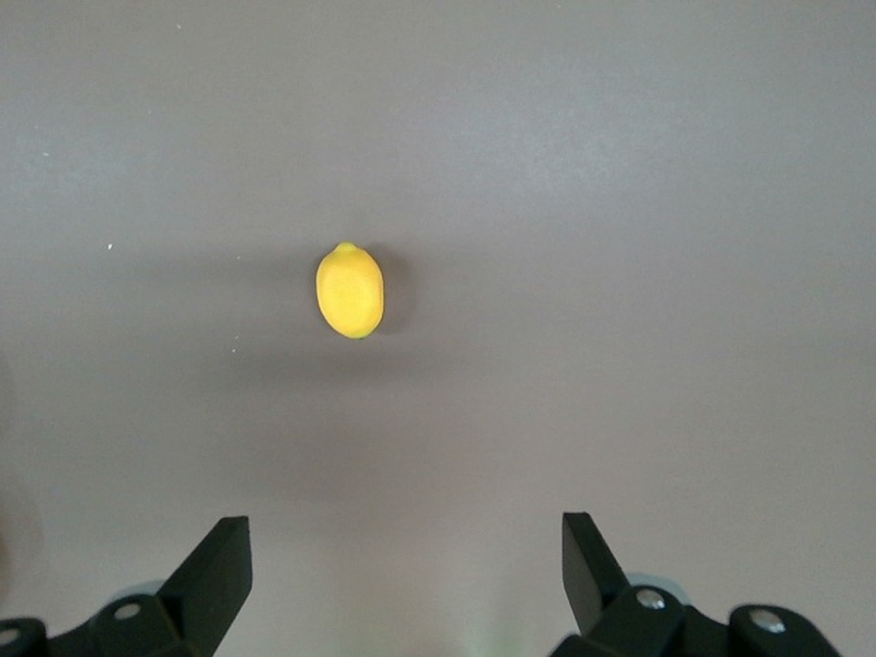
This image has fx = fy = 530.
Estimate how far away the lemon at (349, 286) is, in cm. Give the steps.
Real size ~ 8.8 cm
Edges: (349, 242), (349, 337)
Size in pixels = 337 - 242 = 95 px
Depth = focal length * real size / size in pixels = 530 * 8.8 / 95 = 49.1 cm
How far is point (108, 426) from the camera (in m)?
0.58
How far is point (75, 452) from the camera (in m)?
0.59
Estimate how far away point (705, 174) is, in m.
0.49
